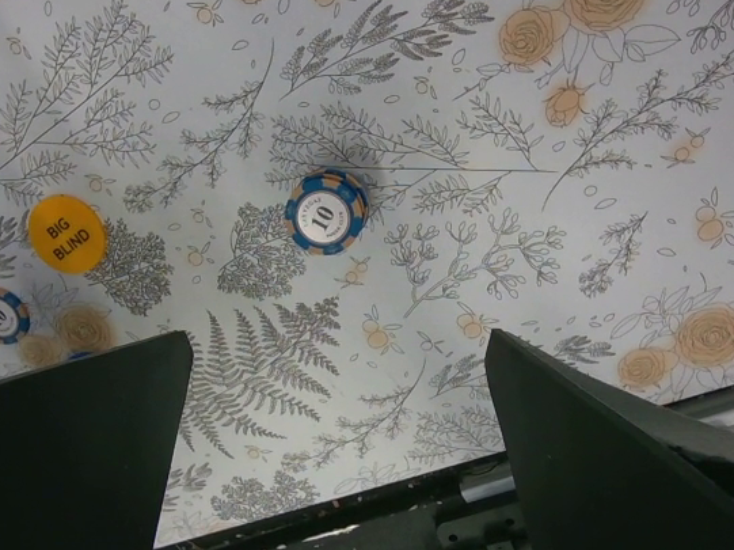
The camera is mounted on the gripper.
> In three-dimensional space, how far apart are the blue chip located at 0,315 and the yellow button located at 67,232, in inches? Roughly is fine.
3 inches
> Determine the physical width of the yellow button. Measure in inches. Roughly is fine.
2 inches
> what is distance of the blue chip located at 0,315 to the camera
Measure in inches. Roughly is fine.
14 inches
